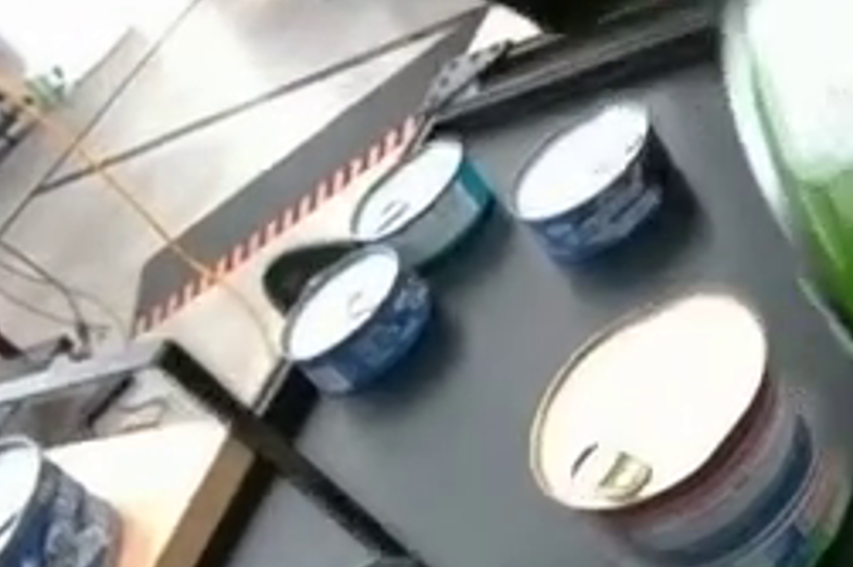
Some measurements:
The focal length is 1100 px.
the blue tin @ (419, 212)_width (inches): 3.0
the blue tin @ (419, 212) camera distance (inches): 25.3
